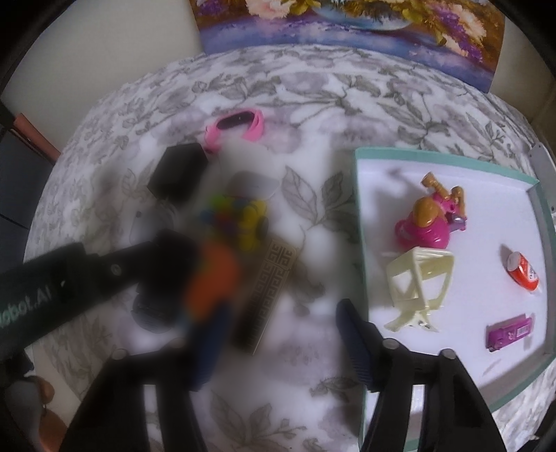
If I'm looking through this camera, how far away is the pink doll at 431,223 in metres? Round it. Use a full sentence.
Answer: From the lens, the pink doll at 431,223 is about 0.11 meters away.
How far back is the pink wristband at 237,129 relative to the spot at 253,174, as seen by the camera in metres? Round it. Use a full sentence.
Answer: Subtracting the depth of the spot at 253,174 from that of the pink wristband at 237,129 gives 0.06 meters.
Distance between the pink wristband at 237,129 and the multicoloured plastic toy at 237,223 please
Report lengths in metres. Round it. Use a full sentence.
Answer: distance from the pink wristband at 237,129 to the multicoloured plastic toy at 237,223 is roughly 0.13 meters
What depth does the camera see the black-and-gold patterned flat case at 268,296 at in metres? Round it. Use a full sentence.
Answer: The black-and-gold patterned flat case at 268,296 has a depth from the camera of 0.14 meters.
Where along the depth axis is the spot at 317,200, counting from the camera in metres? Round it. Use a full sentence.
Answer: The spot at 317,200 appears at a camera distance of 0.17 meters.
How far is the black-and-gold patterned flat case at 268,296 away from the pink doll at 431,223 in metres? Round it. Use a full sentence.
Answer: From the black-and-gold patterned flat case at 268,296 to the pink doll at 431,223 it is 0.12 meters.
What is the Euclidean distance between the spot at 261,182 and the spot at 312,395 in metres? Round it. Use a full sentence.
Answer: The spot at 312,395 lies at a distance from the spot at 261,182 of about 0.16 meters.
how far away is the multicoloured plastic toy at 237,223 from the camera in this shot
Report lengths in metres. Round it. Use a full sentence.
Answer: From where the picture was taken, the multicoloured plastic toy at 237,223 is about 0.13 meters away.
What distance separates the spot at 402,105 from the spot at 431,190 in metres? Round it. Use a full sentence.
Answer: The vector from the spot at 402,105 to the spot at 431,190 has a length of 0.12 meters.
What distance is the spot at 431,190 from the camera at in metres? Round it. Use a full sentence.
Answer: The range from the camera to the spot at 431,190 is 0.15 meters.
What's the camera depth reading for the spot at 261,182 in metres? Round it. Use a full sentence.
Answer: In this image, the depth of the spot at 261,182 is roughly 0.15 meters.
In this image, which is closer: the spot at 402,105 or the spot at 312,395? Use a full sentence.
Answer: Of the spot at 402,105 and the spot at 312,395, the one in front from the camera's view is the spot at 312,395.
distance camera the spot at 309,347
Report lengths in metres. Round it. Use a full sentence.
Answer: By my estimate, the spot at 309,347 is 0.14 meters from the camera.
